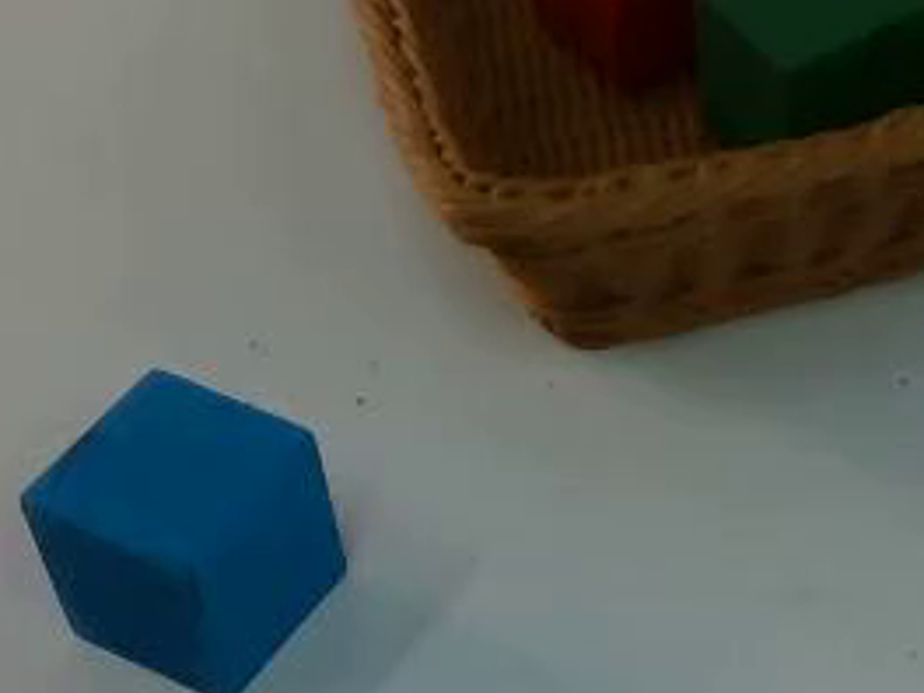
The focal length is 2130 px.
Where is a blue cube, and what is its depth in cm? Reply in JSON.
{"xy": [187, 530], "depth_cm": 47.6}
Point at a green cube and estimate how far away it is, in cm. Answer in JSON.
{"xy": [817, 40], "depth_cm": 55.5}
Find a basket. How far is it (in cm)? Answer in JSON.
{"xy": [631, 225], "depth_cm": 51.9}
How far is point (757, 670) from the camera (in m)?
0.502
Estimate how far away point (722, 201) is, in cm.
52.1
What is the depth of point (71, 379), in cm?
58.3
